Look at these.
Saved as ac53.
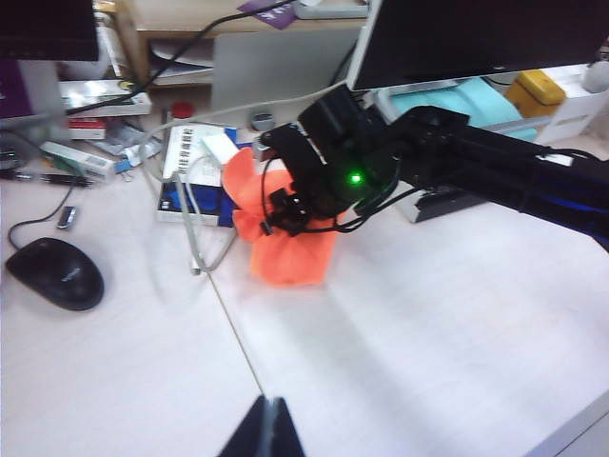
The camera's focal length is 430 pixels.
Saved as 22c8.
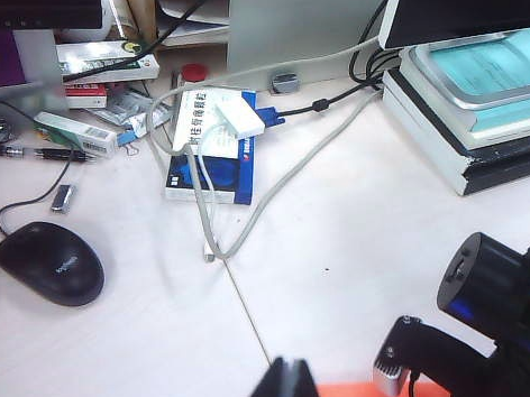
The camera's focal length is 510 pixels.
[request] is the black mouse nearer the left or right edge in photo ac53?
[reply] left
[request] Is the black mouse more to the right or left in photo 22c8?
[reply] left
